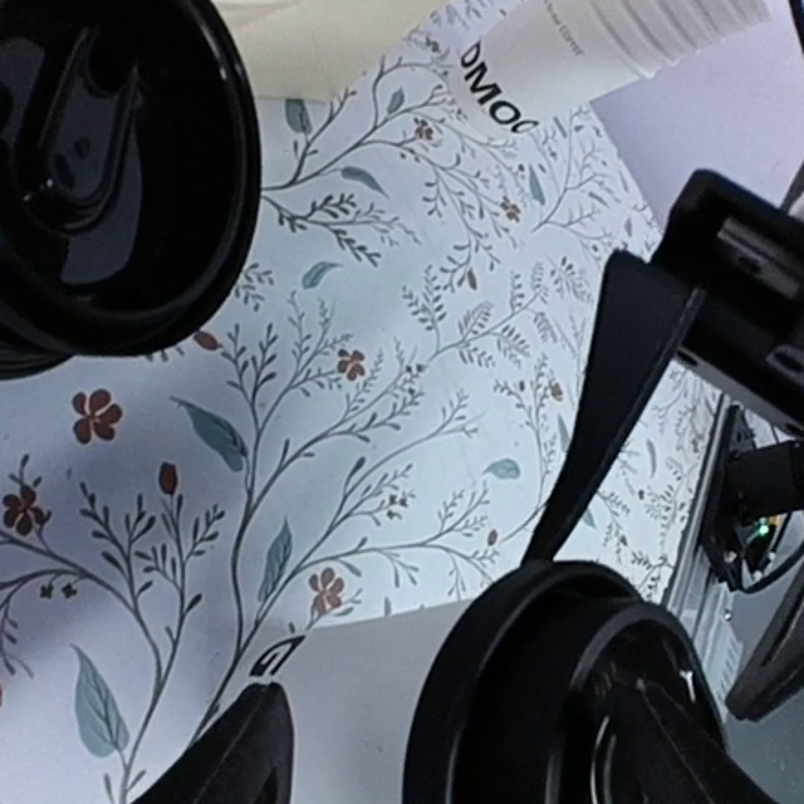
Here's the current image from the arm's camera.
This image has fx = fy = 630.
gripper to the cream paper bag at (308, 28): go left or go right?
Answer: The cream paper bag? left.
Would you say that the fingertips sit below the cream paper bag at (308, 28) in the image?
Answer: Yes.
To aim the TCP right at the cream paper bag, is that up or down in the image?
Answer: Shift up, then it points at the cream paper bag.
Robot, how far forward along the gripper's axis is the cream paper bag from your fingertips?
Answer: 0.189 metres along the approach axis.
